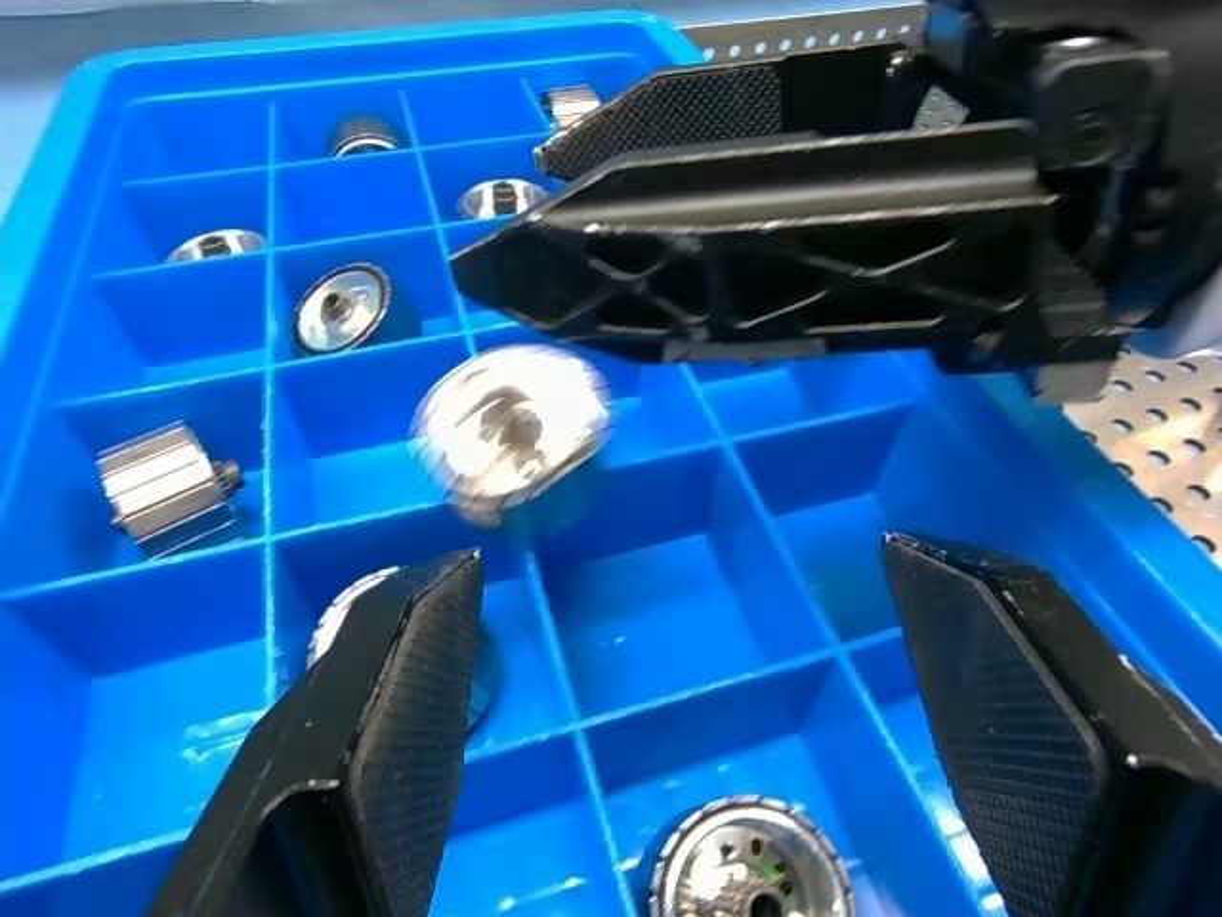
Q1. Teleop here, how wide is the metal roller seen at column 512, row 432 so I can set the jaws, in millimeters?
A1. 43 mm

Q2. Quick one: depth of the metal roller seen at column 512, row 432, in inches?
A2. 6.3 in

